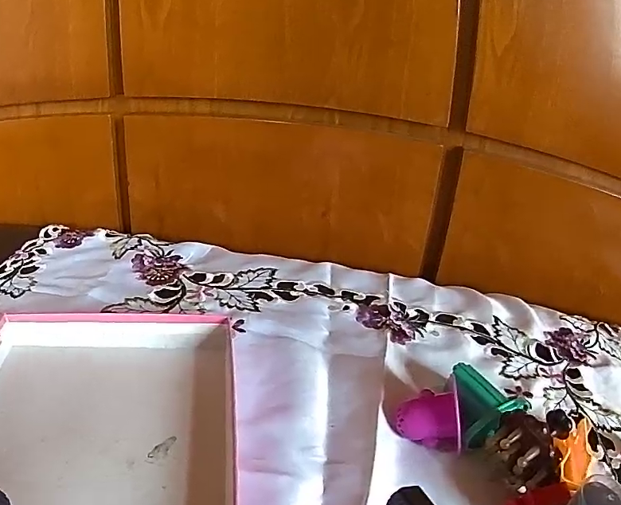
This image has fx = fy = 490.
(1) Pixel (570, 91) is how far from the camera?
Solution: The z-distance from the camera to pixel (570, 91) is 48.3 centimeters.
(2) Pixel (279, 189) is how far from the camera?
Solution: The z-distance from the camera to pixel (279, 189) is 56.7 centimeters.
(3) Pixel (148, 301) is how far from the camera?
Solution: The z-distance from the camera to pixel (148, 301) is 43.0 centimeters.
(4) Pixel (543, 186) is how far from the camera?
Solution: The z-distance from the camera to pixel (543, 186) is 53.3 centimeters.
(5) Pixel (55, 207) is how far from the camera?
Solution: The z-distance from the camera to pixel (55, 207) is 59.1 centimeters.
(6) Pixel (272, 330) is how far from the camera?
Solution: The z-distance from the camera to pixel (272, 330) is 41.4 centimeters.
